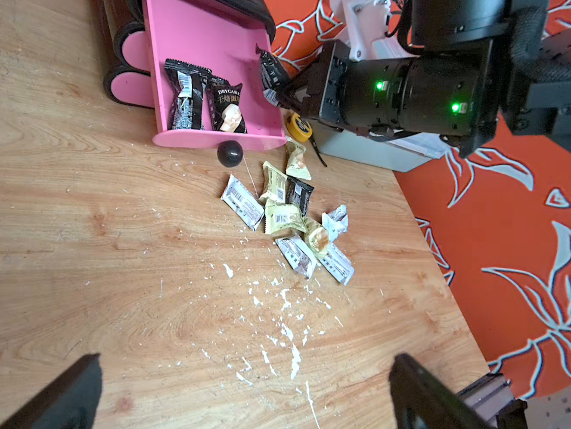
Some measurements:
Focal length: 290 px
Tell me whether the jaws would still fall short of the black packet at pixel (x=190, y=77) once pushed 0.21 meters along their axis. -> yes
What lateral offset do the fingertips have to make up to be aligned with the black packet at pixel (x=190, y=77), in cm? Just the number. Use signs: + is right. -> -5.6
